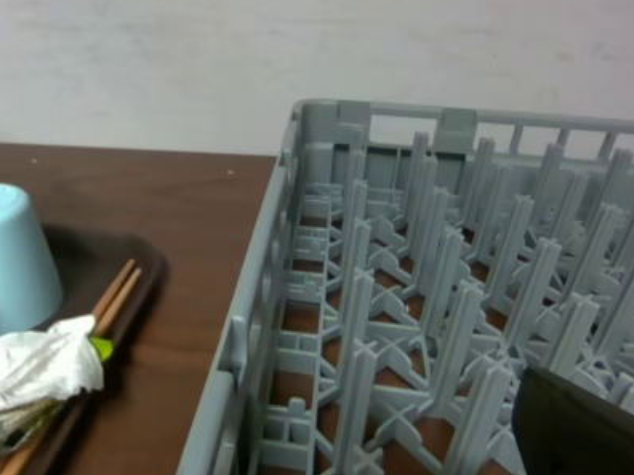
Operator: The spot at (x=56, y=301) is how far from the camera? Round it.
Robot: roughly 34 cm
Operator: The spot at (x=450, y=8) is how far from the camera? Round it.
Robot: roughly 53 cm
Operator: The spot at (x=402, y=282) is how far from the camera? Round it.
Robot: roughly 41 cm
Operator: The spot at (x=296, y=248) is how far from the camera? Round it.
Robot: roughly 43 cm
